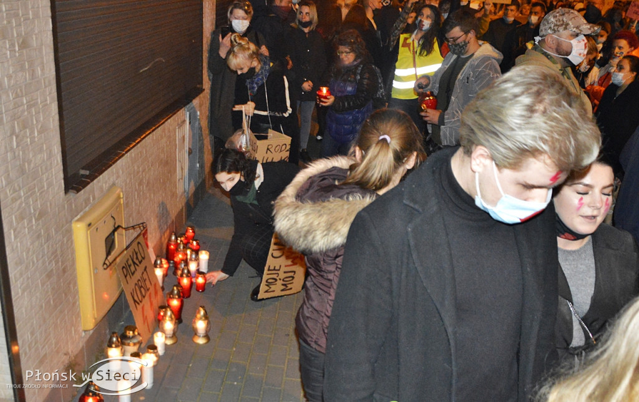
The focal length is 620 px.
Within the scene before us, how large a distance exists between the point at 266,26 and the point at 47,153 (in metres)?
5.48

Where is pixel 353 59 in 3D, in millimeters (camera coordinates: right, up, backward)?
(399, 1659, -7238)

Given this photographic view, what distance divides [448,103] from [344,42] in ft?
5.93

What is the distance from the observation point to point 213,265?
241 inches

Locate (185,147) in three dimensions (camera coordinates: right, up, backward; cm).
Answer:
(-143, 57, -656)

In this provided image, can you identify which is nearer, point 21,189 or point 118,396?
point 21,189

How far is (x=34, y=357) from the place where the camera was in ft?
11.4

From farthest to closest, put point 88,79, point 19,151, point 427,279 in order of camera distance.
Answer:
point 88,79, point 19,151, point 427,279

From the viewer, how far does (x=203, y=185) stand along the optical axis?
304 inches

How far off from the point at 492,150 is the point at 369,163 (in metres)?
1.30

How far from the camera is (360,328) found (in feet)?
6.82

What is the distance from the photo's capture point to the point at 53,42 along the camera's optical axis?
3461mm

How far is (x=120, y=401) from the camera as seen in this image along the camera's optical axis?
410 centimetres

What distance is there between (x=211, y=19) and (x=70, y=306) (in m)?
4.54

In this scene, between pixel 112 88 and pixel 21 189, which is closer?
pixel 21 189

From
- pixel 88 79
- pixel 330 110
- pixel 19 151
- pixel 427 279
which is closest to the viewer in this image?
pixel 427 279

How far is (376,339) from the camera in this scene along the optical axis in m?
2.11

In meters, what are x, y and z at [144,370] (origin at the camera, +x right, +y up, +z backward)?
(-1.21, -1.17, -4.26)

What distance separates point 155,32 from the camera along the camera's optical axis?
546 cm

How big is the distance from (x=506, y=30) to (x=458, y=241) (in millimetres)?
11273

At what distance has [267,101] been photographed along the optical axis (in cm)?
745

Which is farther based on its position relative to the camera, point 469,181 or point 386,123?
point 386,123

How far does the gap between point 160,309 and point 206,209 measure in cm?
262
